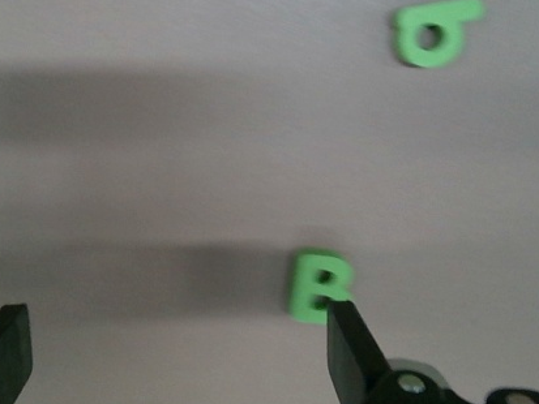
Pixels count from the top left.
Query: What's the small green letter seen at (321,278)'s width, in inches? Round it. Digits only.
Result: 1
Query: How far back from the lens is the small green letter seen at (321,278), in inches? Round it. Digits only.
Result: 8
